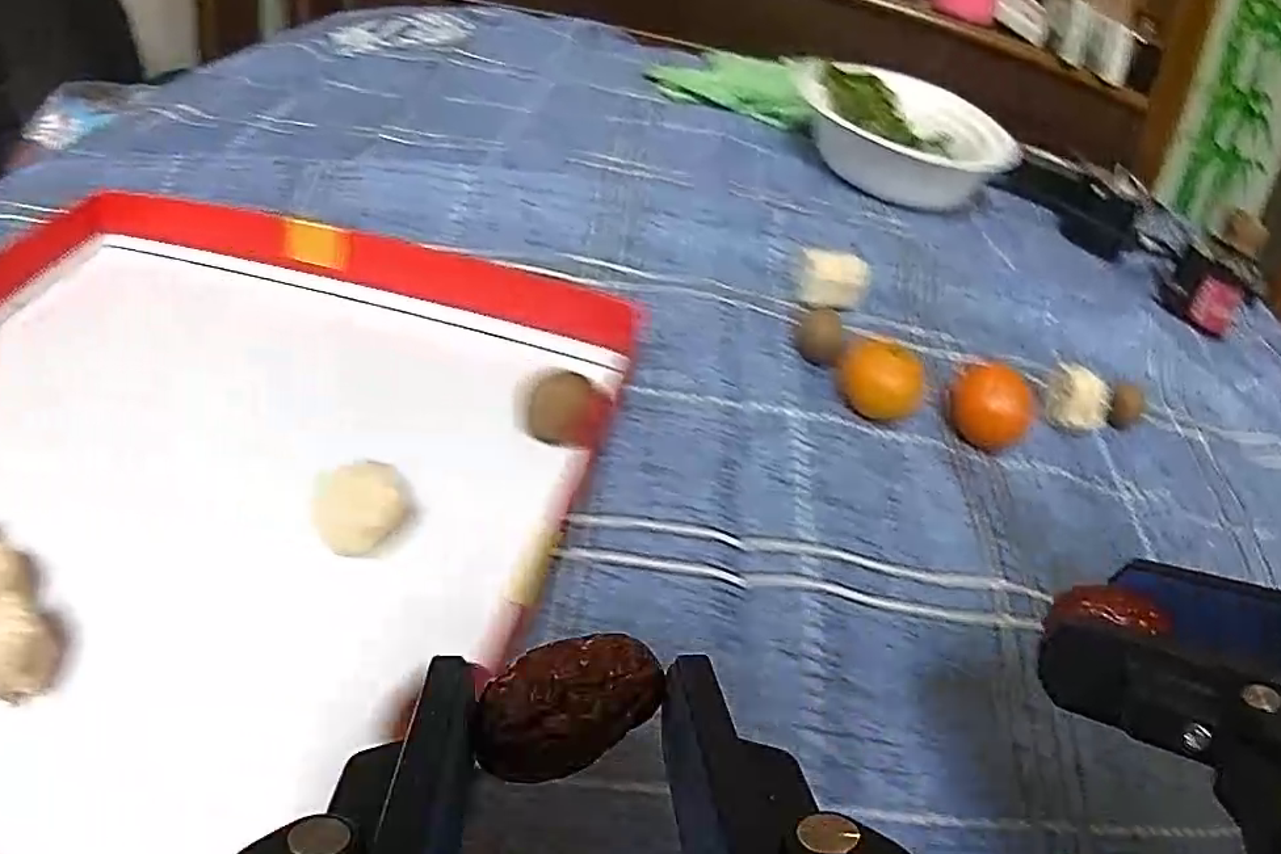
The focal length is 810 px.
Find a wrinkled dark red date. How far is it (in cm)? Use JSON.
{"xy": [572, 709], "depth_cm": 11.4}
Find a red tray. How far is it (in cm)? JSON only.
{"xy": [586, 322], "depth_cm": 29.1}
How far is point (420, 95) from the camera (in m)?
0.511
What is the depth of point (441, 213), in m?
0.375
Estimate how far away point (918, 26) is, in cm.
70.6
